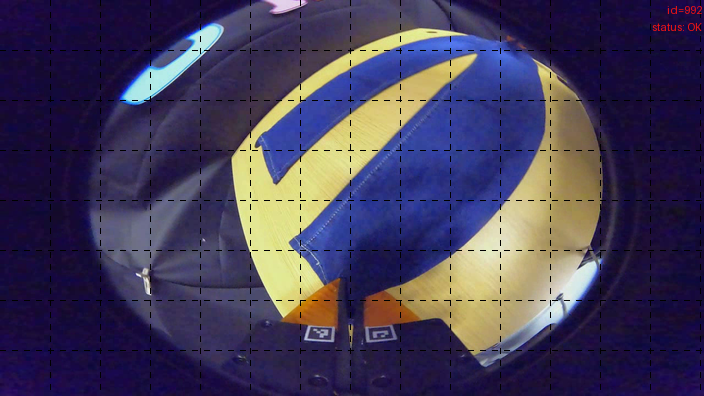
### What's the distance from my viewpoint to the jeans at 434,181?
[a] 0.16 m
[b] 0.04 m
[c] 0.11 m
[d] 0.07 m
a

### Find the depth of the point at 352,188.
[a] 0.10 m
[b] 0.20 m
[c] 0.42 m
b

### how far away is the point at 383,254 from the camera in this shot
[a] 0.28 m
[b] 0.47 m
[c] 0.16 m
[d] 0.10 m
c

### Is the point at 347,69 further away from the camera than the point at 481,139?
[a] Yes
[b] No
a

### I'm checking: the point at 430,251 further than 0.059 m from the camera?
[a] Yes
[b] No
a

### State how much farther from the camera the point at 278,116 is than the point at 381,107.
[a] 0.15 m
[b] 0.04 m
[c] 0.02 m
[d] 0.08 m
a

